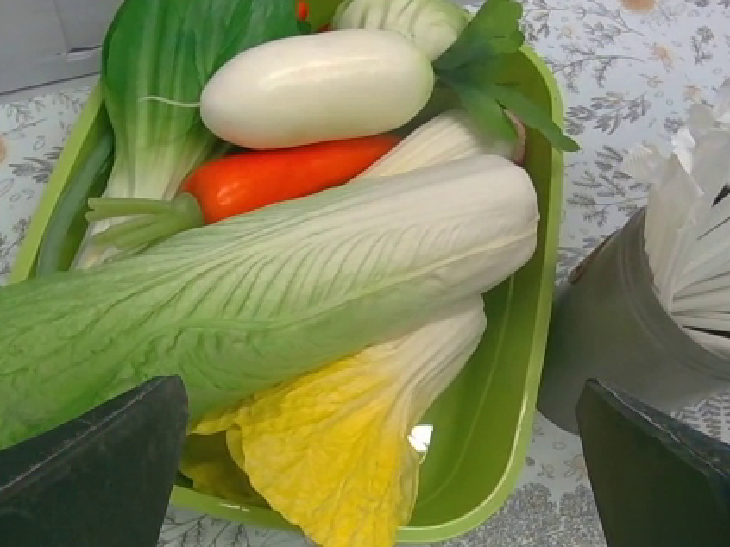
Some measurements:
Which is closer to the camera if you compare the point at (408, 511) and the point at (100, 354)?

point at (100, 354)

Camera distance of the point at (570, 420) in mm? Leave out the unit.

434

What's the z-distance of the point at (591, 420) from the camera in mm? Leave out the unit.

142

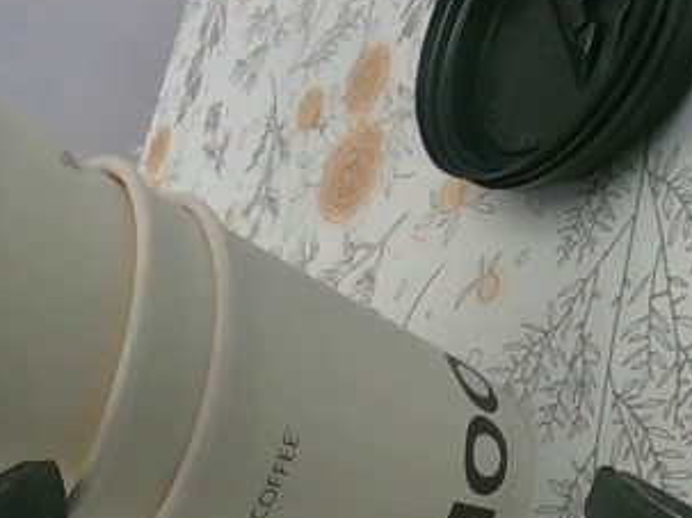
Which is closer to the camera if you compare the point at (425, 135) and the point at (679, 247)?

point at (679, 247)

Camera distance of the point at (412, 231) in mm? Leave out the unit.

312

What's the z-distance of the point at (170, 131) from the camera in mm? Leave out the unit.

527

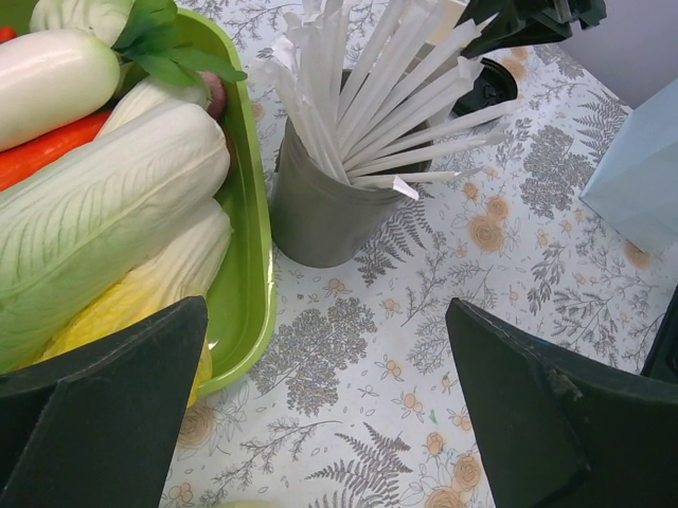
Which is closer to the camera if you compare the point at (55, 68) and the point at (647, 185)?

point at (55, 68)

Camera distance of the point at (594, 289) in mm? Leave out the unit.

491

What's the z-distance of the point at (587, 189) from the camera in mm? Leave out the unit.

528

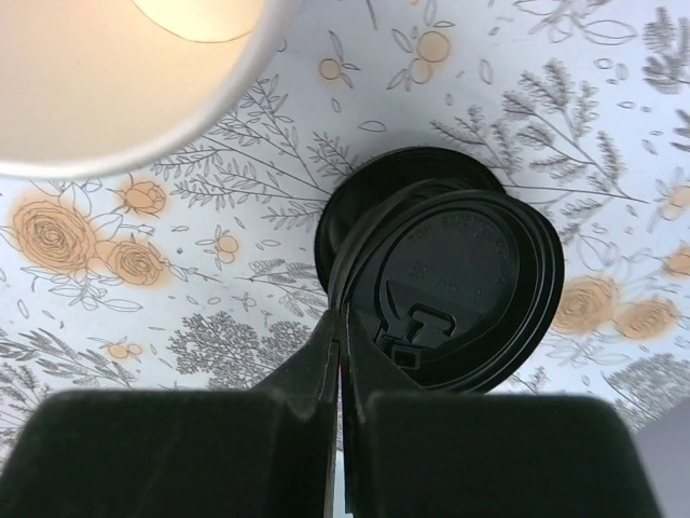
Camera distance of the point at (348, 63) in mm? Leave out the unit.

171

What's the z-distance of the point at (247, 165) from the camera in mm? Leave out the unit.

194

